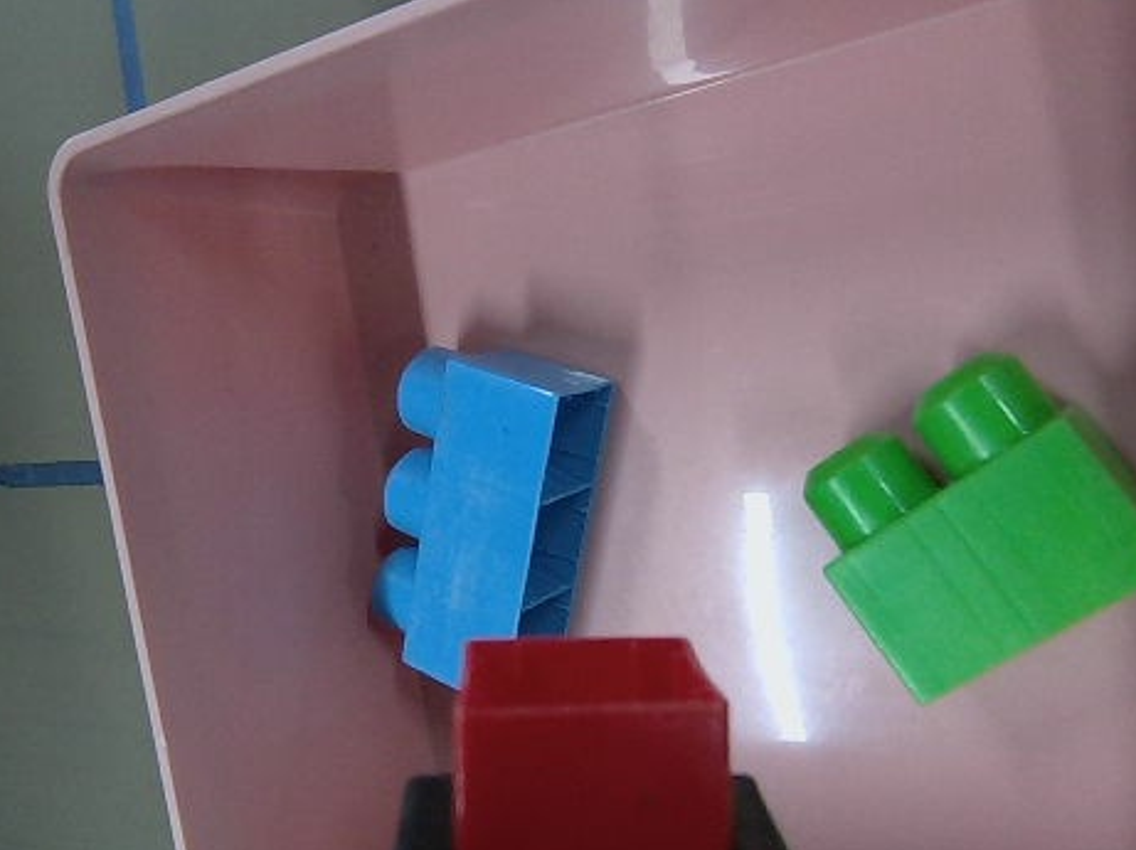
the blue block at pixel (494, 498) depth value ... 12.6 inches.
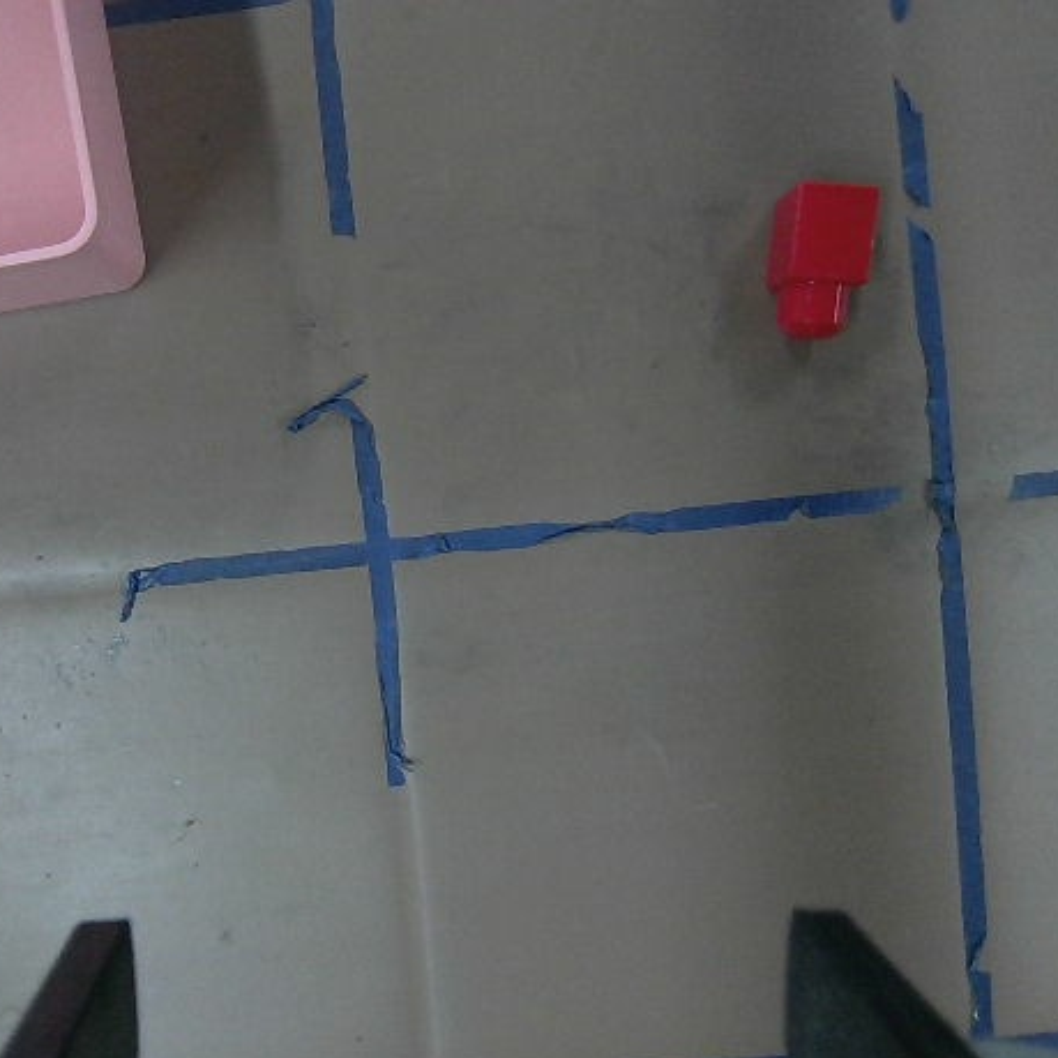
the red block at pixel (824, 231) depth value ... 16.3 inches.
